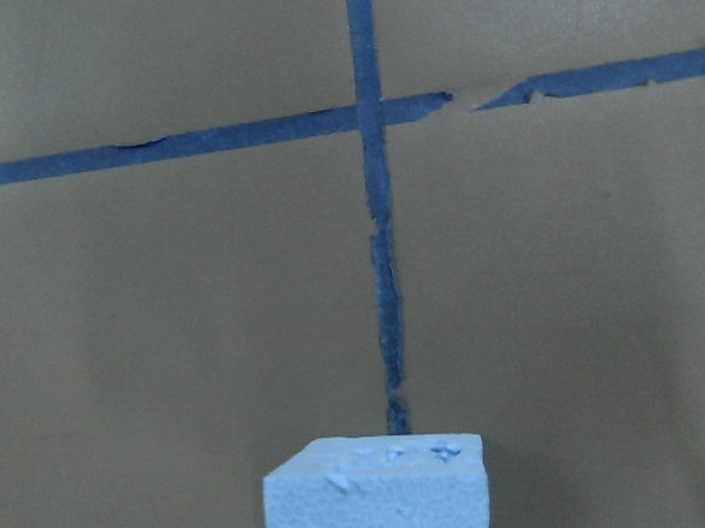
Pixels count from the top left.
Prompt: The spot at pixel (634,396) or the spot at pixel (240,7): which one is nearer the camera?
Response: the spot at pixel (634,396)

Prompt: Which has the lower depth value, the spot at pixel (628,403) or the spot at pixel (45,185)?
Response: the spot at pixel (628,403)

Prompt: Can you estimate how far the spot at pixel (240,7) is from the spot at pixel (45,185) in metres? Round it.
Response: about 0.11 m

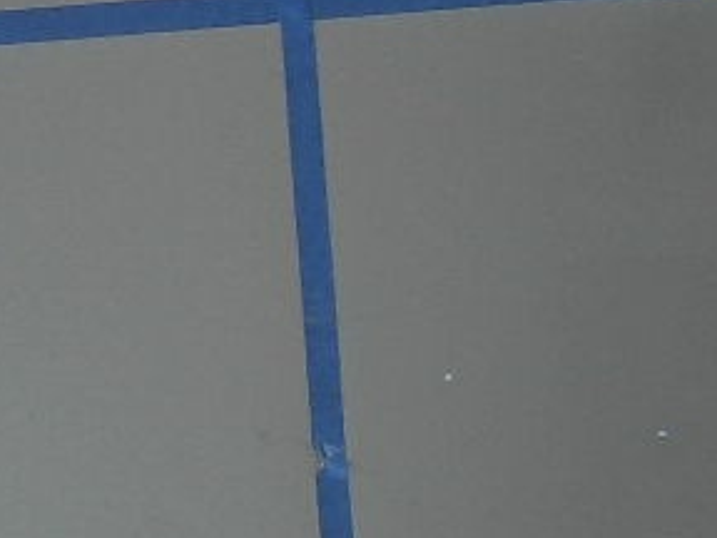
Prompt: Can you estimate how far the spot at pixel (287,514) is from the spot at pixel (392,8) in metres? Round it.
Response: about 0.15 m

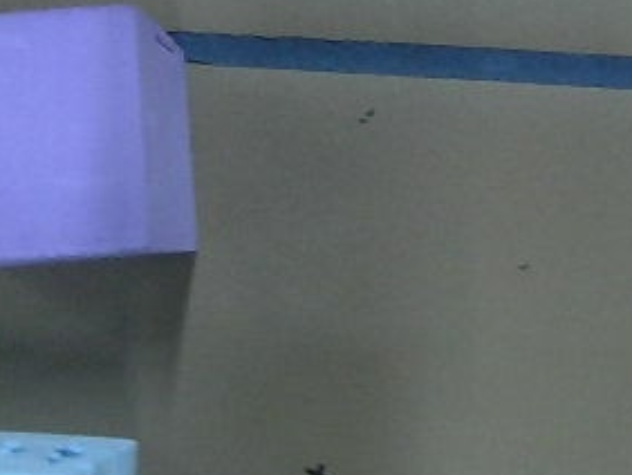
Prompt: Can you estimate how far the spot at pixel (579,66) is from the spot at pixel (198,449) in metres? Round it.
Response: about 0.16 m

